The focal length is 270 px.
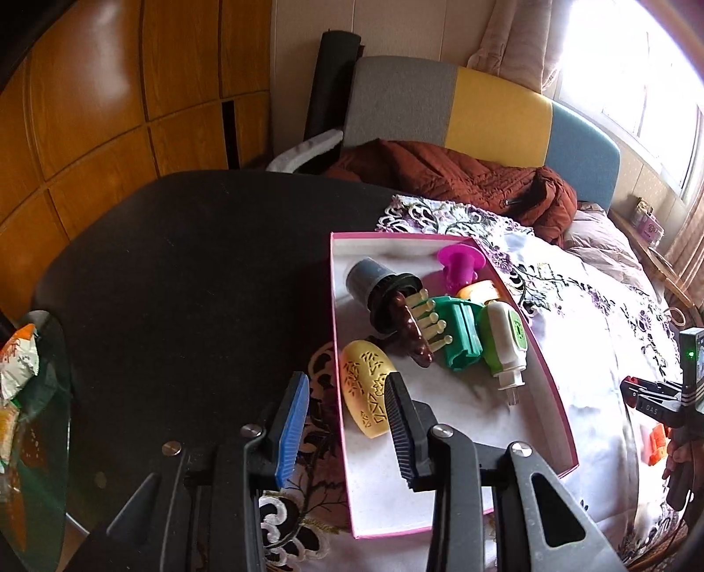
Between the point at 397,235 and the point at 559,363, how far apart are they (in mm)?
250

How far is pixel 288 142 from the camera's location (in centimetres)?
122.7

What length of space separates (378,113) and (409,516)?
3.511 ft

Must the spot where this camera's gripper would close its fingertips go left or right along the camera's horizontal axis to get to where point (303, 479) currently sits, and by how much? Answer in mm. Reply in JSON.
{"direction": "left", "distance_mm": 29}

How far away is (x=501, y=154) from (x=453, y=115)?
8.47 inches

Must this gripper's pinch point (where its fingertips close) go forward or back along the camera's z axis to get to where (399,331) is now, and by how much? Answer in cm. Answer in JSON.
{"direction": "forward", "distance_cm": 6.6}

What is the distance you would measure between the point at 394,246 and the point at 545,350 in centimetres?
22.2

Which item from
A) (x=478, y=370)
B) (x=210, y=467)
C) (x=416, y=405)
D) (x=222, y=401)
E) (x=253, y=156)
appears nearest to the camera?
(x=210, y=467)

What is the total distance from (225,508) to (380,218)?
0.402 metres

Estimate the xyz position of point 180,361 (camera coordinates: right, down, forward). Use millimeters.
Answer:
(-158, 52, 220)

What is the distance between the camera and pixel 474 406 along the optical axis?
0.660 ft

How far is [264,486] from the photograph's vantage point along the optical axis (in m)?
0.063

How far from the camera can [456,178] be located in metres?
0.638

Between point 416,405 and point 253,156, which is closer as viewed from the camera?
point 416,405

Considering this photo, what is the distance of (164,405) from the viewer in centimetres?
19.0

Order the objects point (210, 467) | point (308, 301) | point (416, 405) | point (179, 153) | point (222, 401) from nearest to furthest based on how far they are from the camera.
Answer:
point (210, 467), point (416, 405), point (222, 401), point (308, 301), point (179, 153)

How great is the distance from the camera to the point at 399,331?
196mm

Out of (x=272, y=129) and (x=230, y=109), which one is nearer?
(x=230, y=109)

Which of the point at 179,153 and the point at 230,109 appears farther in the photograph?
the point at 230,109

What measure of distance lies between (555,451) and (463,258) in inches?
8.73

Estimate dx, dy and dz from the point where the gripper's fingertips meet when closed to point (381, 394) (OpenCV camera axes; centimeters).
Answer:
(2.4, 2.5, 4.8)

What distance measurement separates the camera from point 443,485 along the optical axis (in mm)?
56

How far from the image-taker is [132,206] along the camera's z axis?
44.6 centimetres

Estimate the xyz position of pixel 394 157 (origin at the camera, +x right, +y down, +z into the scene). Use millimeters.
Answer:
(138, -432, 683)

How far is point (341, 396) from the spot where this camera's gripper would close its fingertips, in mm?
79

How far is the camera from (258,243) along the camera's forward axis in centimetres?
34.2

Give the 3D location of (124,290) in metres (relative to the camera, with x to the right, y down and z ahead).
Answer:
(-0.303, -0.024, 0.279)
